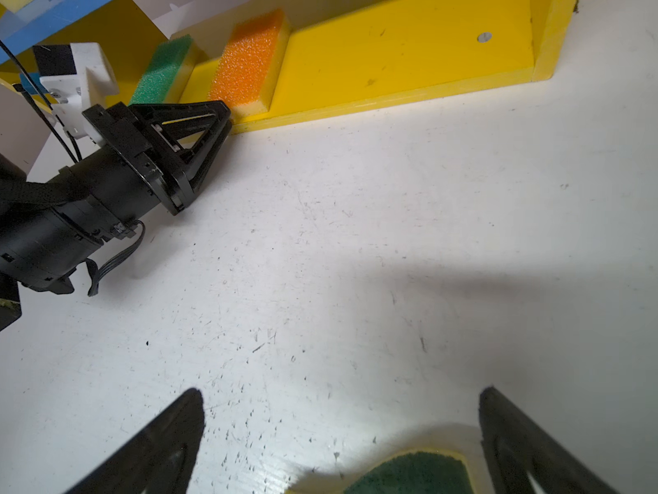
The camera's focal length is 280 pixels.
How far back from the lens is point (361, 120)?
24.2 cm
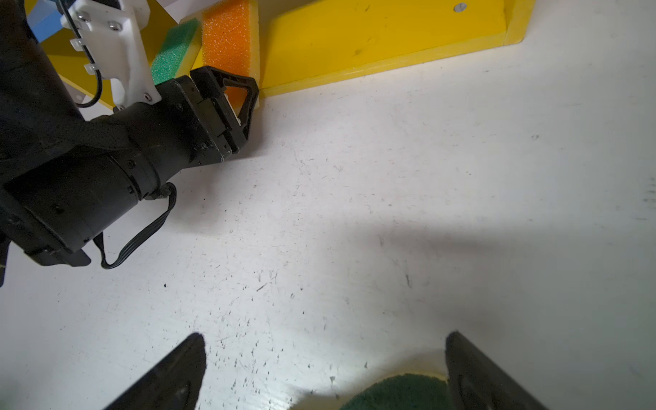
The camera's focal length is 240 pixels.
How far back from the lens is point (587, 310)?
12.7 cm
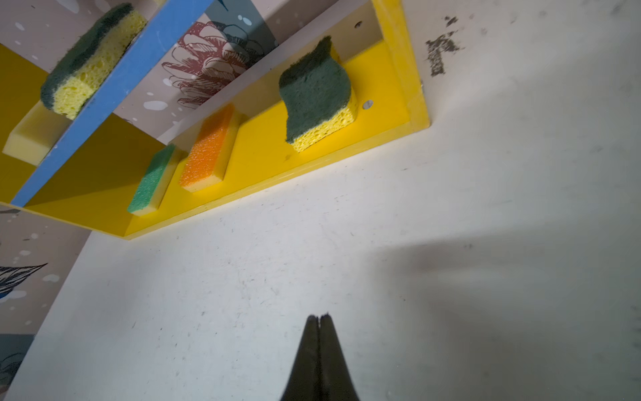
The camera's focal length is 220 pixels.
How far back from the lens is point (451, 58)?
18.2 cm
